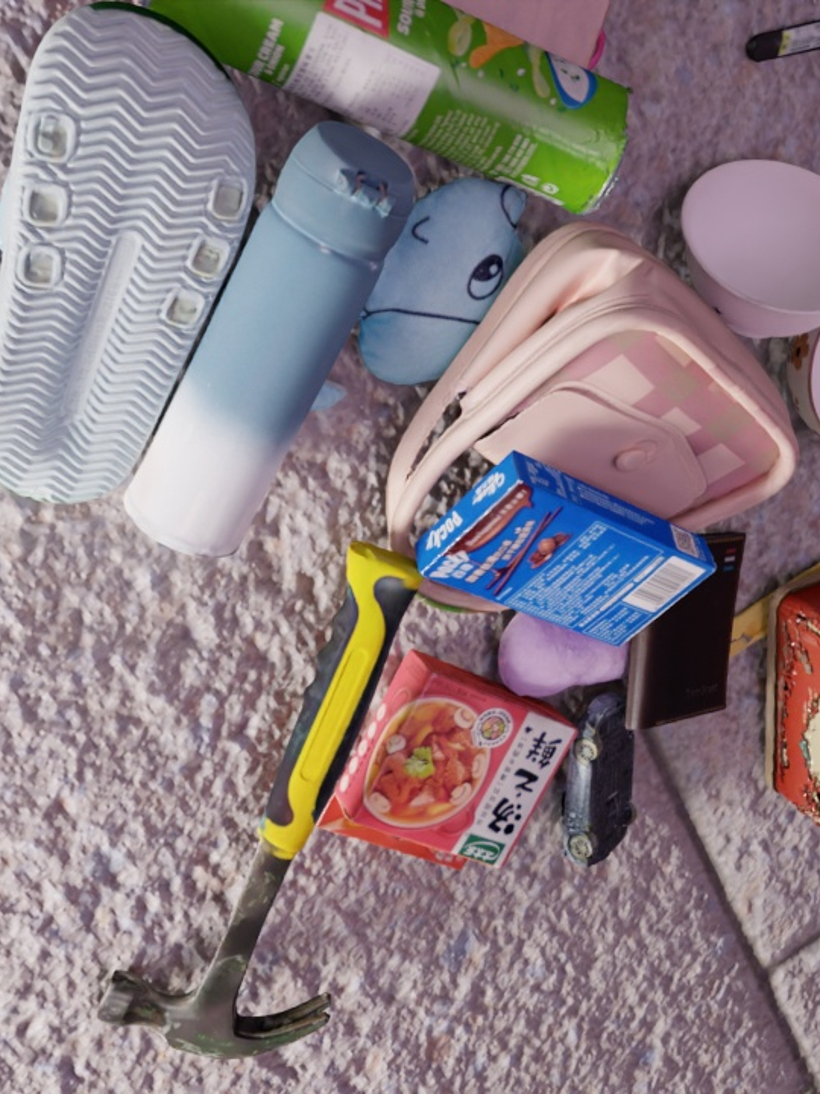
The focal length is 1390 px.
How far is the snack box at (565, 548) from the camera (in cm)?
77.8
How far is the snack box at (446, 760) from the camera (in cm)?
85.3
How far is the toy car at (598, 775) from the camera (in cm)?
90.2
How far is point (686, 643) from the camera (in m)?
0.880
